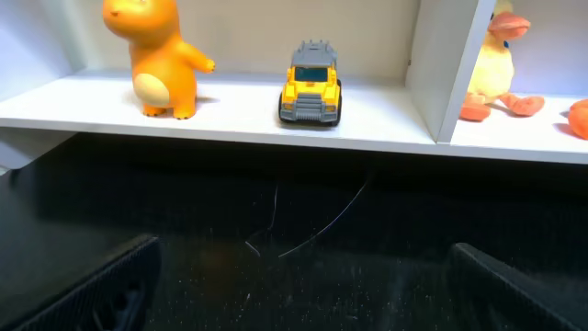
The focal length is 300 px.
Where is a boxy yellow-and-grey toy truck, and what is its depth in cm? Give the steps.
Position in the image: (310, 85)
Endpoints: (287, 80), (340, 85)
Apparent size = sqrt((340 - 287)^2 + (85 - 80)^2) = 53 px
Actual size ≈ 5.3 cm
Depth = focal length * actual size / apparent size = 300 * 5.3 / 53 = 30.0 cm
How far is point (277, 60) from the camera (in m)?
0.453
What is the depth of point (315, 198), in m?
0.355
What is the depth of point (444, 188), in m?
0.364
